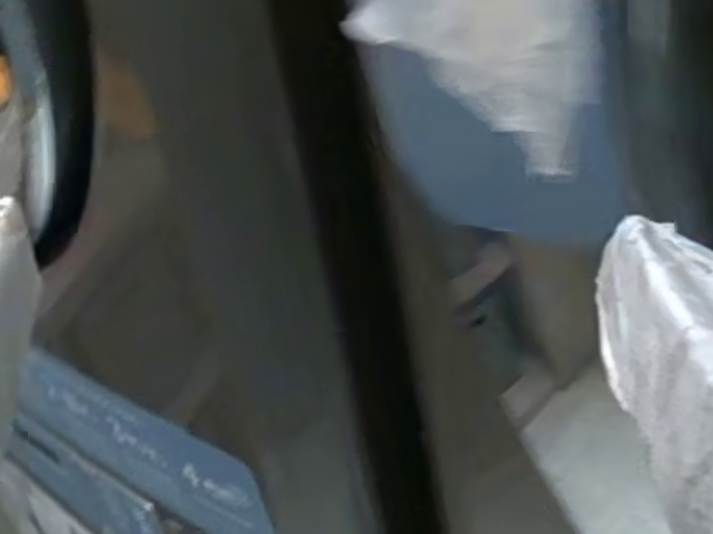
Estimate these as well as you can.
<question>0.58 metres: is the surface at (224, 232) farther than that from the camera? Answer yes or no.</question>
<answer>No.</answer>
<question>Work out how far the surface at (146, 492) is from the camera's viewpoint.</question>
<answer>Its depth is about 59 centimetres.</answer>
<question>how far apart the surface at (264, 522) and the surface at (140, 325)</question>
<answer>I get 12 centimetres.</answer>
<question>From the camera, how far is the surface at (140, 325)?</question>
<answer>It's about 46 centimetres away.</answer>
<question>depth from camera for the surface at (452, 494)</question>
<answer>35 centimetres, roughly.</answer>
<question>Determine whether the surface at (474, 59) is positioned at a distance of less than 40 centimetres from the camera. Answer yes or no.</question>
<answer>Yes.</answer>
